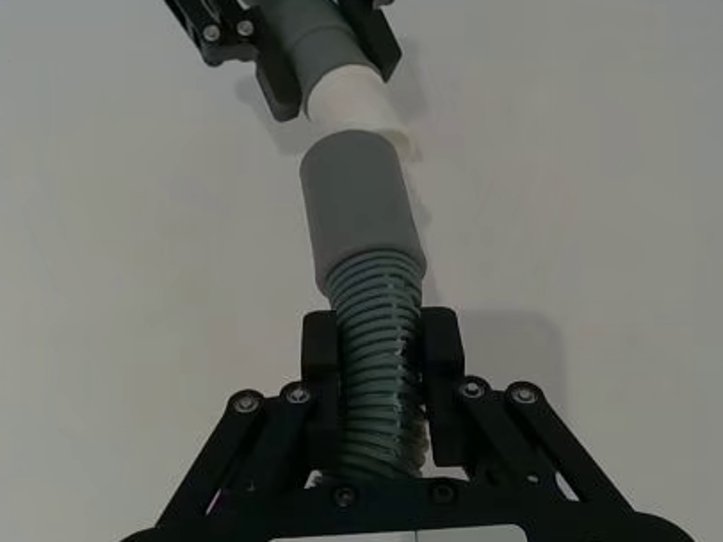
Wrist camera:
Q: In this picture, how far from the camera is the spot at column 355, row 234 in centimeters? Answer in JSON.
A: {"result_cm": 18.1}
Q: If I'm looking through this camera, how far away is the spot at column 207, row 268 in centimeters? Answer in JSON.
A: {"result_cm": 31.6}
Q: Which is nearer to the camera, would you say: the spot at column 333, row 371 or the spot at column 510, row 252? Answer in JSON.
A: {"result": "spot at column 333, row 371"}
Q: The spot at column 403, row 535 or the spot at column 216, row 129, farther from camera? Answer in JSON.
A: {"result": "spot at column 216, row 129"}
